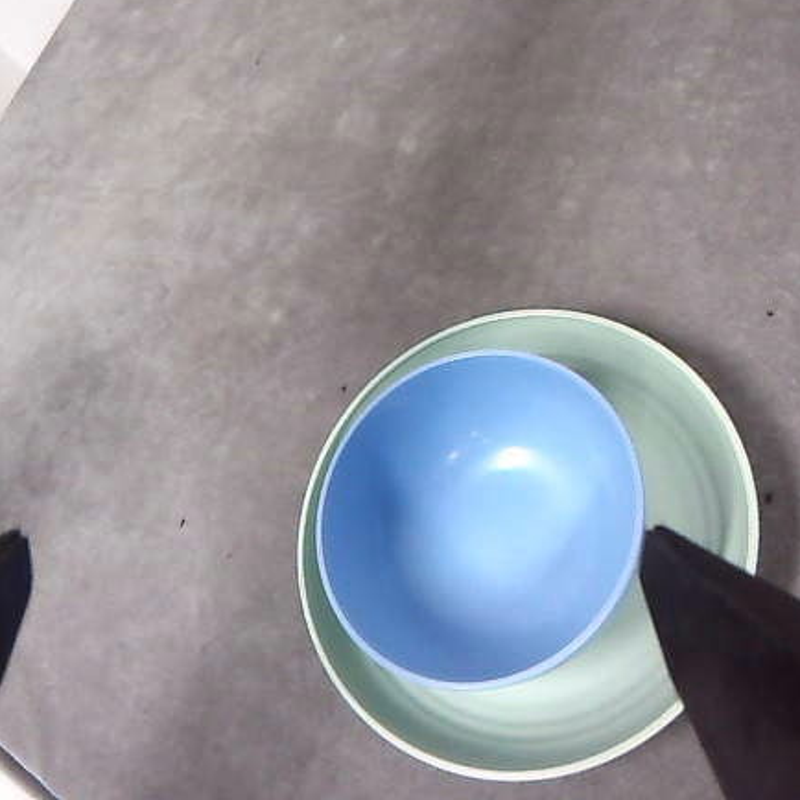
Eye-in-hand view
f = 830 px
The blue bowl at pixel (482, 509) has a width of 13.6 cm.
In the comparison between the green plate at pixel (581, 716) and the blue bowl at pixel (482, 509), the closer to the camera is the green plate.
